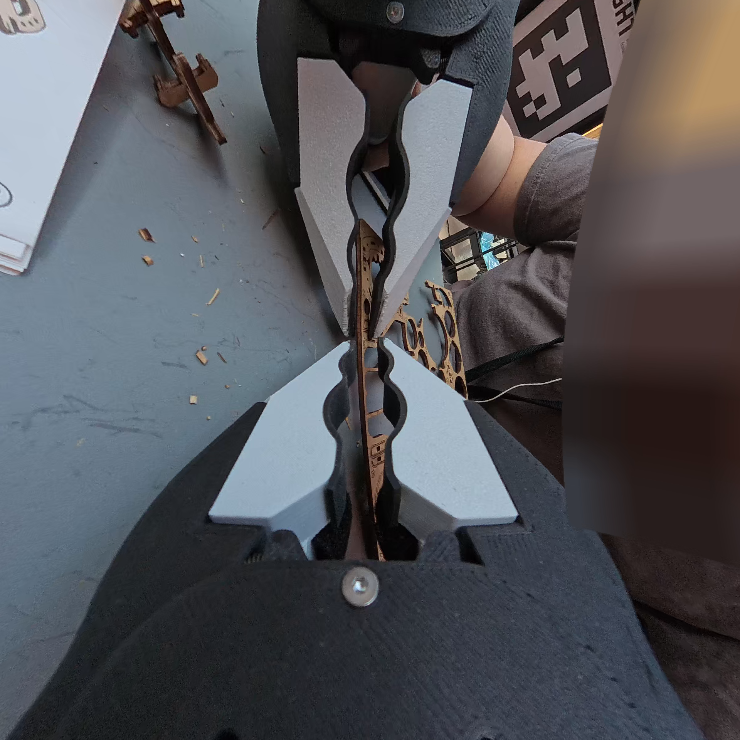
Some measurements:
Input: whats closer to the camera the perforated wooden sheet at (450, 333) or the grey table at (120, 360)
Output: That would be the grey table.
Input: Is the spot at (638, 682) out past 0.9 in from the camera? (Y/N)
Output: Y
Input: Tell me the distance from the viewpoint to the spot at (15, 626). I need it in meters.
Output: 0.061 m, roughly.
